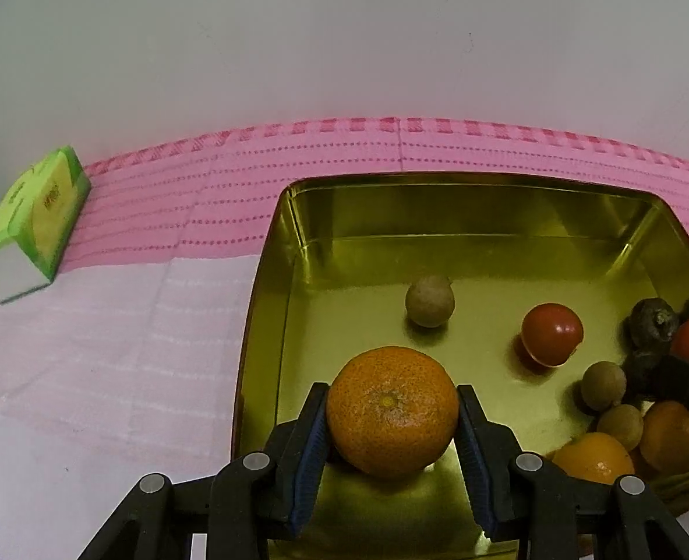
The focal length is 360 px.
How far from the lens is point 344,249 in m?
0.209

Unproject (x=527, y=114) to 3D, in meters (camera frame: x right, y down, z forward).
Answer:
(0.158, -0.152, 0.266)

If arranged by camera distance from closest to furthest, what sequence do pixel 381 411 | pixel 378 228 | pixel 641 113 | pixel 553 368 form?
1. pixel 381 411
2. pixel 553 368
3. pixel 378 228
4. pixel 641 113

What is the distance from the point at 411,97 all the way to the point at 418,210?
0.473 feet

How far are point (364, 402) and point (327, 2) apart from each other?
27.7cm

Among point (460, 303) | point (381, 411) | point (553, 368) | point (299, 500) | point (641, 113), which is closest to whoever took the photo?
point (299, 500)

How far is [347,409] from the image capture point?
0.093 metres

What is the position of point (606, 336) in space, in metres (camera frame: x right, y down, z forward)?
(0.143, 0.030, 0.157)

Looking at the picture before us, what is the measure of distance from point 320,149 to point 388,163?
0.057 m

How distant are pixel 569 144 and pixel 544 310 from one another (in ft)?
0.690

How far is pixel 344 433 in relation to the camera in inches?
3.60

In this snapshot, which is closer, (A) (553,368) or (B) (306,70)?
(A) (553,368)

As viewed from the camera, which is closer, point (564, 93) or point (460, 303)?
point (460, 303)

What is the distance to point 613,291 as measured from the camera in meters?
0.173

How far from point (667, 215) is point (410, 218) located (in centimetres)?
16.3

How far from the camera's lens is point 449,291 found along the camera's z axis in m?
0.163

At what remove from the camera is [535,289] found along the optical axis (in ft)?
0.594

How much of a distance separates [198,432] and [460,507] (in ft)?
0.409

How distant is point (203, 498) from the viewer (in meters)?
0.067

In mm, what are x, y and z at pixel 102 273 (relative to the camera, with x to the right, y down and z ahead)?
(-184, -8, 226)

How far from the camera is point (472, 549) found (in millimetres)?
108

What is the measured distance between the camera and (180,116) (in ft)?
0.971

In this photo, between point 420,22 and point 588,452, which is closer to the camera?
point 588,452
